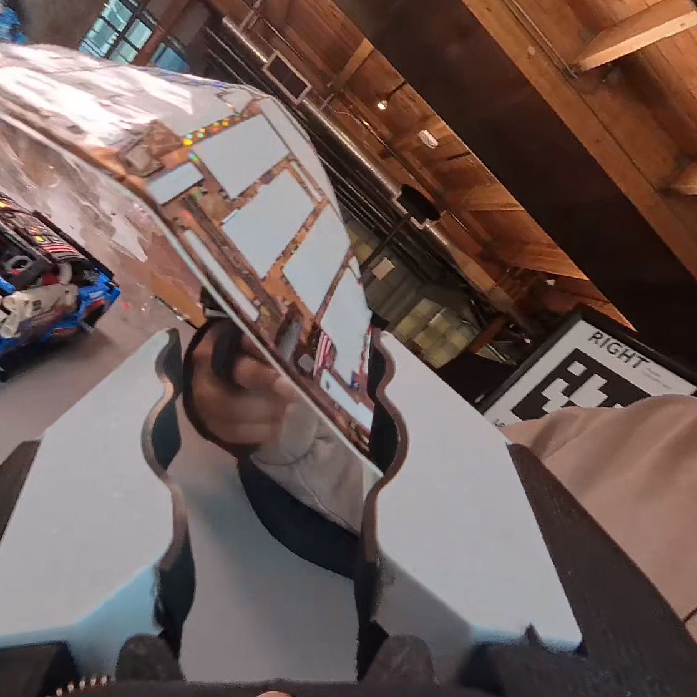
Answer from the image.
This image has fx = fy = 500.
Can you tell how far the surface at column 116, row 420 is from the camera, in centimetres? 9.1
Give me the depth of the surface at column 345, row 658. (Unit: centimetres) 32.1
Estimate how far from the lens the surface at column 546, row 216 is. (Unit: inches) 177.4
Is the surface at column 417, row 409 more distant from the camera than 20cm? no
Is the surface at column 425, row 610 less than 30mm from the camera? no
